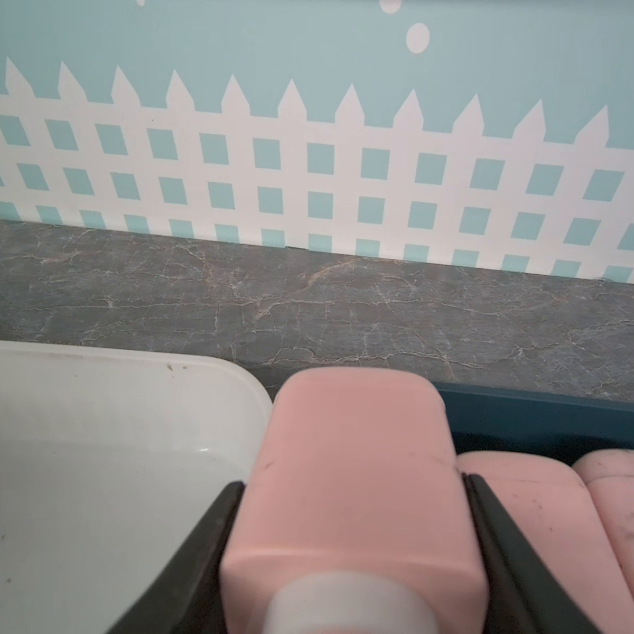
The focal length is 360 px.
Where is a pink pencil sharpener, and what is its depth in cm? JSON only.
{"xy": [355, 439], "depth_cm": 8.8}
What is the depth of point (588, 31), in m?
0.309
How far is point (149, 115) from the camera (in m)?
0.388
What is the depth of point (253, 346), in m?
0.293
